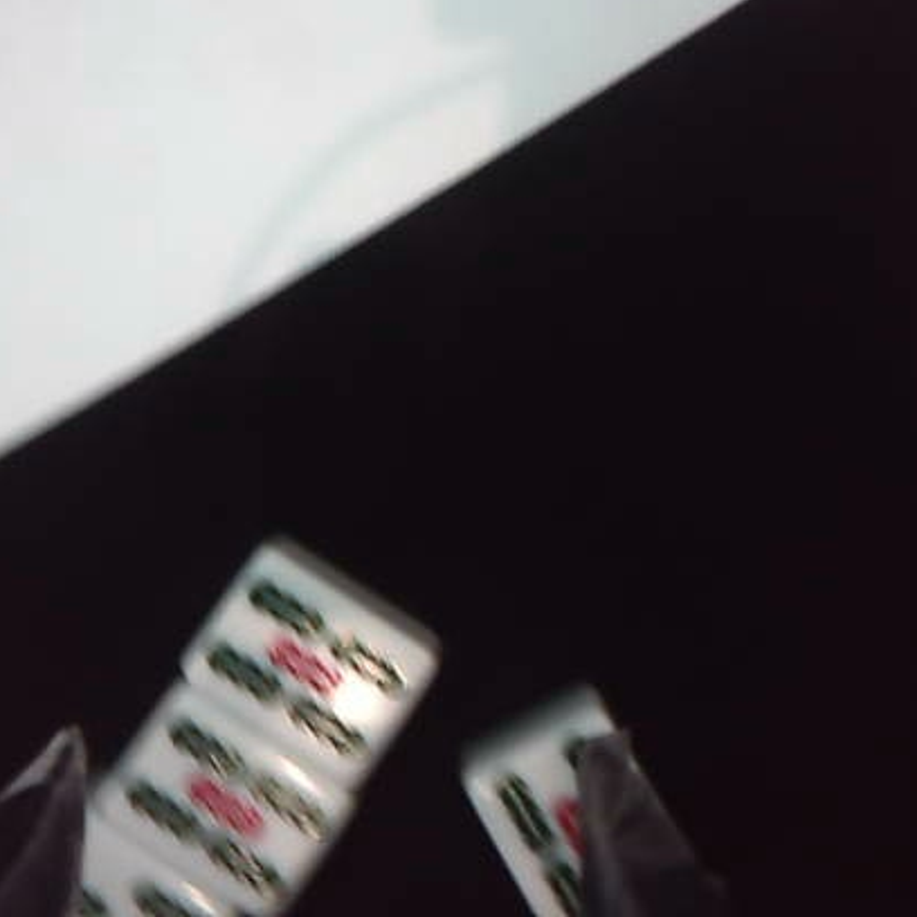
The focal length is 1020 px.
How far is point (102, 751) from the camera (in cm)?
23.3
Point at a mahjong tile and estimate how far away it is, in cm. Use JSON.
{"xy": [309, 657], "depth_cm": 21.2}
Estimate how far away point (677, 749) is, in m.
0.22
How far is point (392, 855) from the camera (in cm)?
22.9
